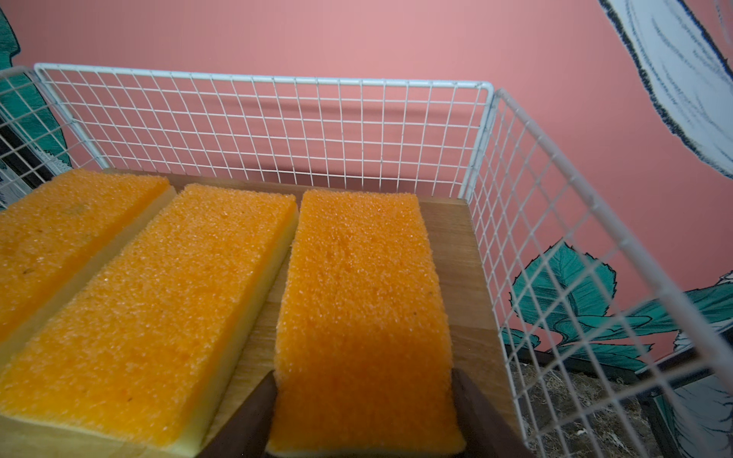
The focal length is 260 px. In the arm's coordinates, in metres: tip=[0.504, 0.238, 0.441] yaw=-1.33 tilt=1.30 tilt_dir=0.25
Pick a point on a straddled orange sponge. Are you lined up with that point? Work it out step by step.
Straddled orange sponge: pixel (365, 360)
Where the gripper would land if it went straight down: (360, 384)
Error right in the picture ≈ 0.002 m
Error up in the picture ≈ 0.001 m
Picture right, in the arm's axes = (cos(yaw), sin(yaw)) = (cos(-1.33), sin(-1.33)) = (0.238, -0.971)
Picture up, in the arm's axes = (-sin(yaw), cos(yaw)) = (0.971, 0.238)
Move = error right × picture right + error up × picture up = 0.002 × (0.238, -0.971) + 0.001 × (0.971, 0.238) = (0.001, -0.002) m
Target = tip + move = (0.504, 0.238) + (0.001, -0.002) = (0.505, 0.236) m
Distance to move = √(0.001² + (-0.002)²) = 0.002 m
Lined up (within 0.02 m)? 0.002 < 0.02, so yes
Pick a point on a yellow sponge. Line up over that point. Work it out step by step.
Yellow sponge: pixel (65, 229)
Where the gripper would land if it went straight down: (360, 384)
Error right in the picture ≈ -0.152 m
Error up in the picture ≈ 0.066 m
Picture right, in the arm's axes = (cos(yaw), sin(yaw)) = (cos(-1.33), sin(-1.33)) = (0.238, -0.971)
Picture up, in the arm's axes = (-sin(yaw), cos(yaw)) = (0.971, 0.238)
Move = error right × picture right + error up × picture up = -0.152 × (0.238, -0.971) + 0.066 × (0.971, 0.238) = (0.028, 0.163) m
Target = tip + move = (0.504, 0.238) + (0.028, 0.163) = (0.532, 0.401) m
Distance to move = √(0.028² + 0.163²) = 0.165 m
Already lined up (within 0.02 m)? 0.165 ≥ 0.02, so no
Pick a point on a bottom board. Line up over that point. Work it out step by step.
Bottom board: pixel (454, 223)
Where the gripper would land if it went straight down: (360, 384)
Error right in the picture ≈ 0.062 m
Error up in the picture ≈ 0.093 m
Picture right, in the arm's axes = (cos(yaw), sin(yaw)) = (cos(-1.33), sin(-1.33)) = (0.238, -0.971)
Picture up, in the arm's axes = (-sin(yaw), cos(yaw)) = (0.971, 0.238)
Move = error right × picture right + error up × picture up = 0.062 × (0.238, -0.971) + 0.093 × (0.971, 0.238) = (0.105, -0.038) m
Target = tip + move = (0.504, 0.238) + (0.105, -0.038) = (0.609, 0.200) m
Distance to move = √(0.105² + (-0.038)²) = 0.112 m
Already lined up (within 0.02 m)? 0.112 ≥ 0.02, so no
